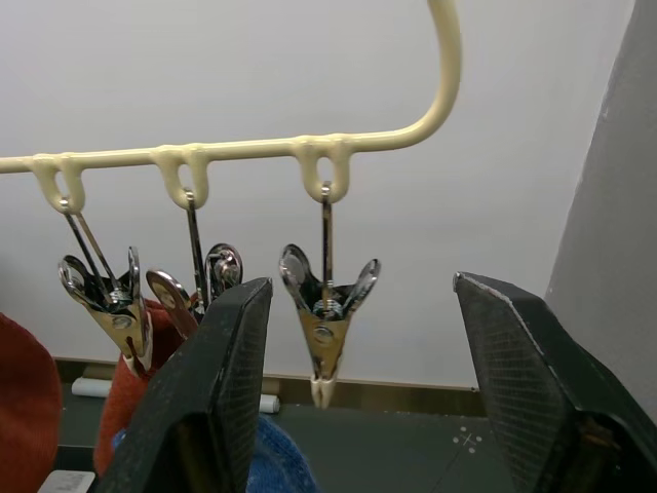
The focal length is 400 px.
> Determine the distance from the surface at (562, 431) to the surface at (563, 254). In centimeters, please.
approximately 86.8 cm
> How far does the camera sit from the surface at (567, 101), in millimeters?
approximately 647 mm
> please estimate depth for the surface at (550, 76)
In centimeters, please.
approximately 62.4 cm
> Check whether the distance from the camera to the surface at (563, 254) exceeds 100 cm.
no
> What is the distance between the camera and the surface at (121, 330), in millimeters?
approximately 221 mm
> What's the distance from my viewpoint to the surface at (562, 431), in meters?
approximately 0.061 m
